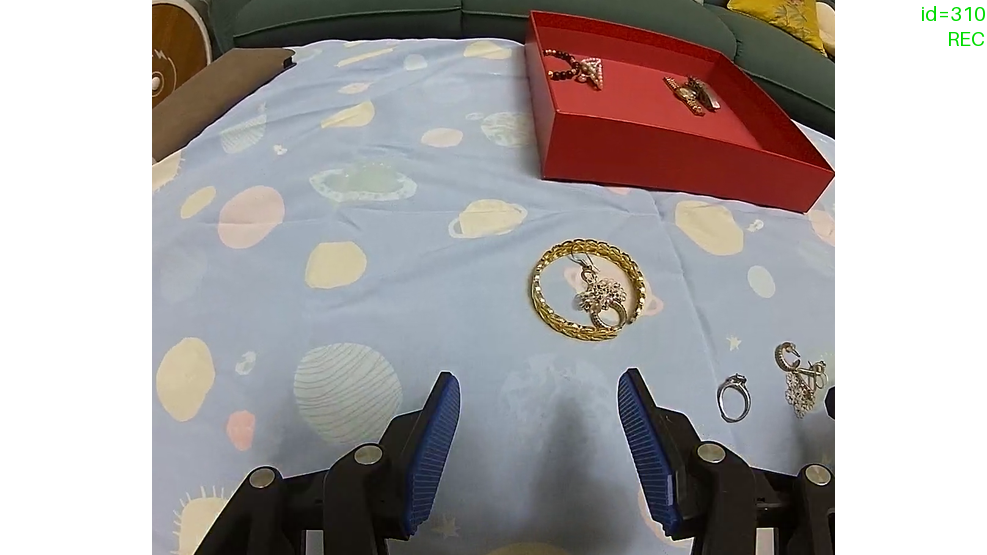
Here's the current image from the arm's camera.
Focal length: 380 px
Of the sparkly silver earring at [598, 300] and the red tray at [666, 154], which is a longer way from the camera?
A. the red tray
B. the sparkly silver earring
A
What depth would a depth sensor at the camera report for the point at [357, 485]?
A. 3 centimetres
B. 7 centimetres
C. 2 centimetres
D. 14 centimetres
B
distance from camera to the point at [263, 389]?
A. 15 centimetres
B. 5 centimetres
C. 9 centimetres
A
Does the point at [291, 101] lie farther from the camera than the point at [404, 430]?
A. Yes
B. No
A
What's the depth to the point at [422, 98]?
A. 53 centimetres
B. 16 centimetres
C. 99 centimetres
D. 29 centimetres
D
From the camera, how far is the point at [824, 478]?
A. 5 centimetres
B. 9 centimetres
A
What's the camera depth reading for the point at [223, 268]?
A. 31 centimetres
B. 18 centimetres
B
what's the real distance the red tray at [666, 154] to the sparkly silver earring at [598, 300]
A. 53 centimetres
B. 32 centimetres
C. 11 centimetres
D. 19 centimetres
C
